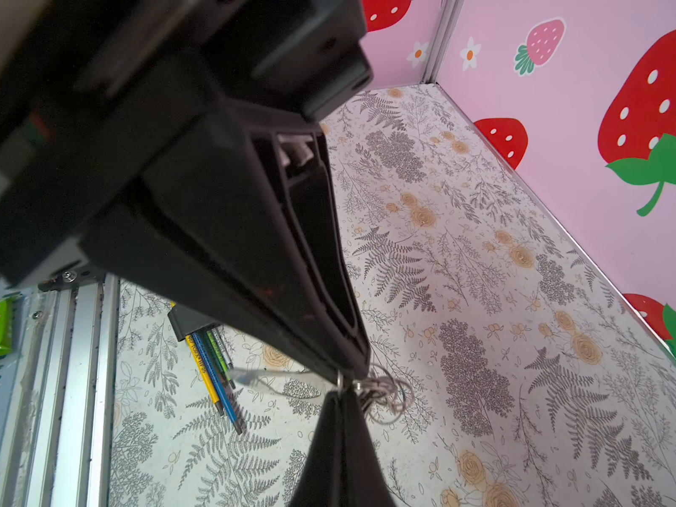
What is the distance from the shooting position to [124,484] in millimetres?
287

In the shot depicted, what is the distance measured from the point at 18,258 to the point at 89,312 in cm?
39.7

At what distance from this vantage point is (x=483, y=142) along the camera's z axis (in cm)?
62.3

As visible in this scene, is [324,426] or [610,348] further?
[610,348]

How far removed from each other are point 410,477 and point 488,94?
697 mm

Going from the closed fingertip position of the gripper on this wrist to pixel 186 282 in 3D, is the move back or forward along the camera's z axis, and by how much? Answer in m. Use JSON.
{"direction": "back", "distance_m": 0.029}

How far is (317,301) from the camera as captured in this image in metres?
0.074

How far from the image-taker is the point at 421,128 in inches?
24.76

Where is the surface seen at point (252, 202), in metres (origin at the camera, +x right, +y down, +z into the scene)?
(-0.017, -0.009, 0.055)

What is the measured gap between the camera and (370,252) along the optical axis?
450 mm

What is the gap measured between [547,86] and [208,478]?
2.470 feet

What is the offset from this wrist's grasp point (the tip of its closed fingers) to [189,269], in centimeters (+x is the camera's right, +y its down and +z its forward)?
(-3.4, -4.5, -3.1)

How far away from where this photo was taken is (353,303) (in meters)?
0.104

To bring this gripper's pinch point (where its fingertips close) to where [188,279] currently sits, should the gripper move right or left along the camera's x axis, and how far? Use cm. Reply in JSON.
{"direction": "left", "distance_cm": 3.4}

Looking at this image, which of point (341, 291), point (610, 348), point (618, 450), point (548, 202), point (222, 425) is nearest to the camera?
point (341, 291)

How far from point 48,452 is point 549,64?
86.9 centimetres

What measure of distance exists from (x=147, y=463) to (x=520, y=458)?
404 mm

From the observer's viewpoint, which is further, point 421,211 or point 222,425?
point 421,211

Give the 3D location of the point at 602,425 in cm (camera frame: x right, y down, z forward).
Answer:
(32.8, 20.0, 35.1)

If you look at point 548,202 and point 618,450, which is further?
point 548,202

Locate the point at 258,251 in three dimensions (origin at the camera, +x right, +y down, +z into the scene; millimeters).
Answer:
(-17, -1, 62)

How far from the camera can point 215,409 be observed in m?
0.325

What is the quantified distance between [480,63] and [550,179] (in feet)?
0.971

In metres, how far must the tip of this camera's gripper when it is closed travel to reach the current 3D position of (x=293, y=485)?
0.271

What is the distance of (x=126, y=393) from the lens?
1.071 ft

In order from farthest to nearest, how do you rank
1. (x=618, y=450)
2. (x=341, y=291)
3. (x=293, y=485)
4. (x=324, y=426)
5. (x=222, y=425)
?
(x=618, y=450) > (x=222, y=425) > (x=293, y=485) > (x=341, y=291) > (x=324, y=426)

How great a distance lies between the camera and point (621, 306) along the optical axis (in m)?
0.439
